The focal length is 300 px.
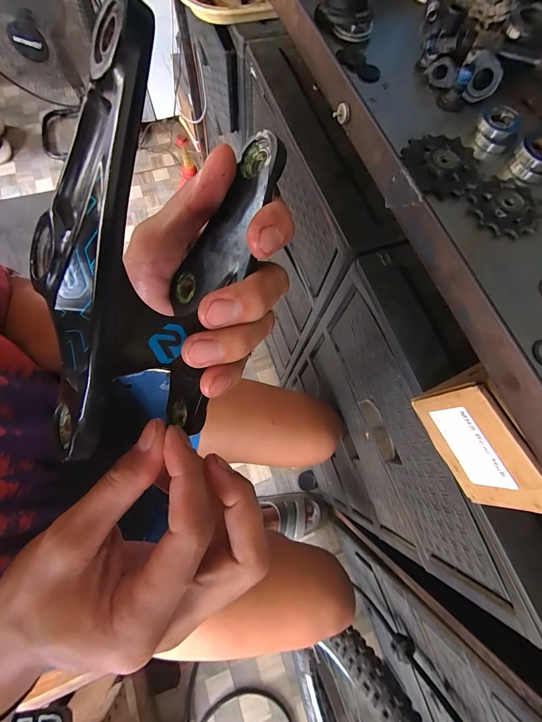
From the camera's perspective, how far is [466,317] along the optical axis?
0.573 feet

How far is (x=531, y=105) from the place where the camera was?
0.742ft

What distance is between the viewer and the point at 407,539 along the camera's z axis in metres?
0.431

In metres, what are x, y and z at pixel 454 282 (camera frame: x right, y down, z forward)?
(0.105, -0.045, 0.174)

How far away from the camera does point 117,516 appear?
14.7cm

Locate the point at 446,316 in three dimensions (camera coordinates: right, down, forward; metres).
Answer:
(0.176, -0.046, 0.304)

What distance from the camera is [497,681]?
0.325 meters

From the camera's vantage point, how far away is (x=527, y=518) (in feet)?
0.821

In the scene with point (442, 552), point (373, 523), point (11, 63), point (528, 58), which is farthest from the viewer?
point (11, 63)

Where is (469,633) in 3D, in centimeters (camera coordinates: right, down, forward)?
(22.1, 30.2, 35.4)

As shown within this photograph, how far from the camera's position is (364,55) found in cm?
23.4

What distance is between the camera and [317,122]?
1.217ft

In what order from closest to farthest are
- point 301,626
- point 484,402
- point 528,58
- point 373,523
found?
point 484,402
point 528,58
point 301,626
point 373,523

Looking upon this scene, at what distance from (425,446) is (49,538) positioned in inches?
12.07

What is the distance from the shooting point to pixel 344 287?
0.362 meters

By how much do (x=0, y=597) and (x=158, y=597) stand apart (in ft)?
0.269

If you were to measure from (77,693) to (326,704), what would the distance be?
574 millimetres

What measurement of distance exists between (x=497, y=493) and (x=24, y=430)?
1.203 ft

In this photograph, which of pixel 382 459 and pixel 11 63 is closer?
pixel 382 459

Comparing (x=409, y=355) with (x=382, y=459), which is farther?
(x=382, y=459)

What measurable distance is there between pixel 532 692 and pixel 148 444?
39.8 cm

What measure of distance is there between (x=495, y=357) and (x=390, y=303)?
0.503 feet

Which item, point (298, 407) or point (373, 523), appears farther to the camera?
point (373, 523)
